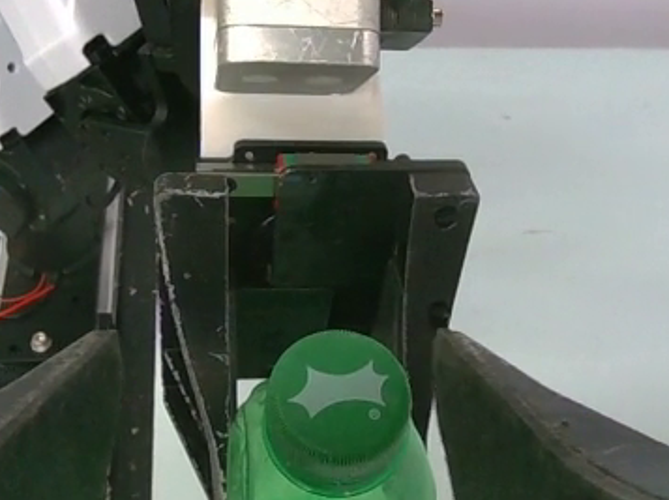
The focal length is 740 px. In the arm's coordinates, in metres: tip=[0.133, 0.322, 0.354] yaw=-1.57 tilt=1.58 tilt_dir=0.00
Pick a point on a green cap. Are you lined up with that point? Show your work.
Green cap: pixel (336, 390)
Where the gripper would land if lowered vertically: (271, 368)
Offset right in the picture ≈ 0.013 m
Offset up in the picture ≈ -0.007 m
Picture right, in the arm's axes = (cos(yaw), sin(yaw)) = (cos(-1.57), sin(-1.57)) = (0.001, -1.000)
Picture up, in the arm's axes = (-sin(yaw), cos(yaw)) = (1.000, 0.001)
Move = offset right · picture right + offset up · picture up = 0.013 · (0.001, -1.000) + (-0.007) · (1.000, 0.001) = (-0.007, -0.013) m
Goal = tip + move = (0.133, 0.322) + (-0.007, -0.013) = (0.126, 0.309) m
Length of the move = √((-0.007)² + (-0.013)²) = 0.015 m
Lined up (within 0.02 m)? 0.015 < 0.02, so yes
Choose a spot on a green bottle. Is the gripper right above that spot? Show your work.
Green bottle: pixel (328, 474)
Where the gripper would land if lowered vertically: (271, 368)
Offset right in the picture ≈ 0.012 m
Offset up in the picture ≈ -0.021 m
Picture right, in the arm's axes = (cos(yaw), sin(yaw)) = (cos(-1.57), sin(-1.57)) = (0.001, -1.000)
Picture up, in the arm's axes = (-sin(yaw), cos(yaw)) = (1.000, 0.001)
Move = offset right · picture right + offset up · picture up = 0.012 · (0.001, -1.000) + (-0.021) · (1.000, 0.001) = (-0.021, -0.012) m
Goal = tip + move = (0.133, 0.322) + (-0.021, -0.012) = (0.112, 0.310) m
Length of the move = √((-0.021)² + (-0.012)²) = 0.024 m
Lined up (within 0.02 m)? 0.024 ≥ 0.02, so no
